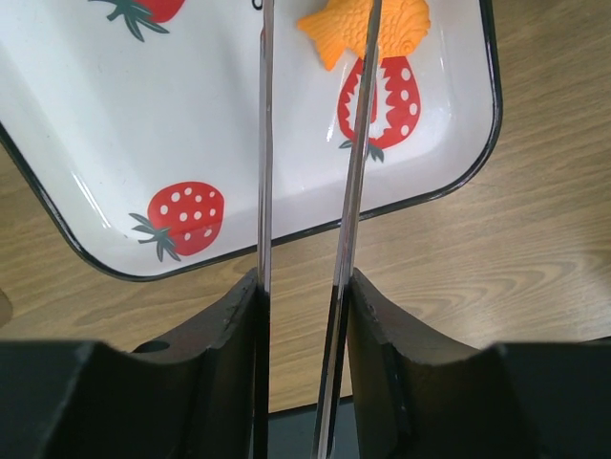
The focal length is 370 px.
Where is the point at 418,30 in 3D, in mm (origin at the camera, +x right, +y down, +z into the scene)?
(52, -96, 177)

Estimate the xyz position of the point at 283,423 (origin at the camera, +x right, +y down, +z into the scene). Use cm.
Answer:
(-2.2, 16.5, 32.2)

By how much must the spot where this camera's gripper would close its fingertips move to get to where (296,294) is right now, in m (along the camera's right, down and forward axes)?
(-0.007, 0.026, 0.117)

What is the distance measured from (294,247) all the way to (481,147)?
0.419 feet

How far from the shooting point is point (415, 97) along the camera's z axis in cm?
20.5

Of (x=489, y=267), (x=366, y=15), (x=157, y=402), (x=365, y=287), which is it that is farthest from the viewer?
(x=489, y=267)

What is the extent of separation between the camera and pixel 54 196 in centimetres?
22.2

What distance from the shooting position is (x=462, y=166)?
0.209 metres

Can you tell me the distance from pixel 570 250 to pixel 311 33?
0.217m

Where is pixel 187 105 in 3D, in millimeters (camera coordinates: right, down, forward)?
(-68, -71, 210)

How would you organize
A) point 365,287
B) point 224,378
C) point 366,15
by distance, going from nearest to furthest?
point 224,378 → point 365,287 → point 366,15

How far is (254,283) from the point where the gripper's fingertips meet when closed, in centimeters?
2.9

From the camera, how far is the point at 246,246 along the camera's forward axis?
0.759 feet

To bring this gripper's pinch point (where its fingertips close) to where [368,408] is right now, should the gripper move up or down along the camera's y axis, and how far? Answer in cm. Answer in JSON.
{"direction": "down", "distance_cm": 2.4}

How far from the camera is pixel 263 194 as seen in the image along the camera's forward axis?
8.96 inches

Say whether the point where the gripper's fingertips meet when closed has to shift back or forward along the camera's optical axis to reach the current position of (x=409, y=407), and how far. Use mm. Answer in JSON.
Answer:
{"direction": "back", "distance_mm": 93}

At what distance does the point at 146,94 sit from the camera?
0.681 ft

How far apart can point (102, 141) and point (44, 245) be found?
93 mm

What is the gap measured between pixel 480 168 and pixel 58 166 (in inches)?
9.67

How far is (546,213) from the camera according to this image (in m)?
0.238

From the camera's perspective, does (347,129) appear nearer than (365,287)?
No

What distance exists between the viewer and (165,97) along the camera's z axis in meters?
0.208

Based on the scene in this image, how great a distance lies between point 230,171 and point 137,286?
0.372 ft

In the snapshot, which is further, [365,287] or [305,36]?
[305,36]

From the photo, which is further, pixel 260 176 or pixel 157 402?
pixel 260 176

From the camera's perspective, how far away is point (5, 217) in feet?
0.801
